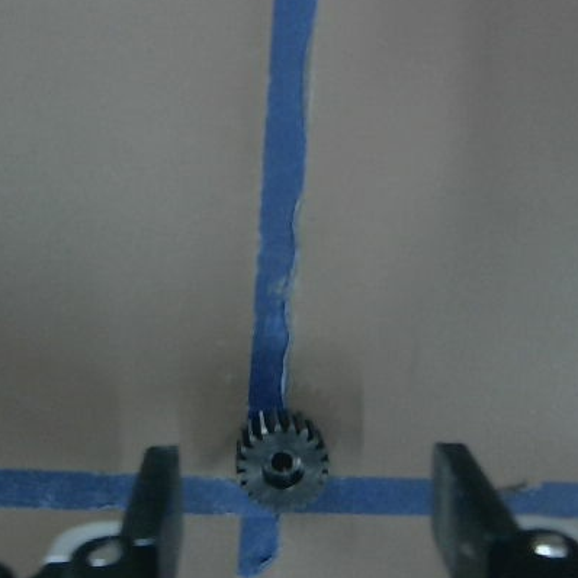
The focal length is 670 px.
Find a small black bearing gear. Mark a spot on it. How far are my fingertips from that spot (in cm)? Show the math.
Where the fingertips would meet: pixel (304, 478), depth ≈ 16.0 cm
Small black bearing gear: pixel (282, 458), depth ≈ 16.0 cm
Ahead = object depth - fingertip depth = 16.0 - 16.0 = 0.0 cm
Right of the fingertips ≈ -0.5 cm
Down from the fingertips ≈ -0.5 cm
Straight-line distance = sqrt(ahead^2 + right^2 + down^2) = sqrt(0.0^2 + (-0.5)^2 + (-0.5)^2) = 0.7 cm
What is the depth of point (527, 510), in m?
0.173
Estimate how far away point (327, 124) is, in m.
0.158
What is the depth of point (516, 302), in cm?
16.6
